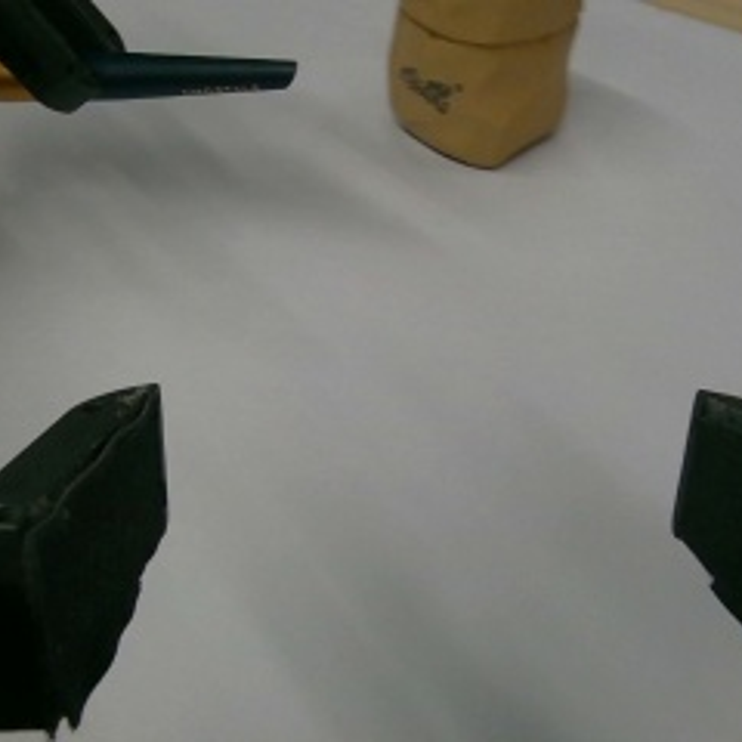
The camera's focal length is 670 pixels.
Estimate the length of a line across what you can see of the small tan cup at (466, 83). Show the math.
Real size: about 7.7 cm
Edges: (391, 83), (564, 83)
Size in the image = 564 - 391 = 173 px
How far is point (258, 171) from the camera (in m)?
0.326
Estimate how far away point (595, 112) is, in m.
0.329
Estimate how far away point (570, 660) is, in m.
0.176
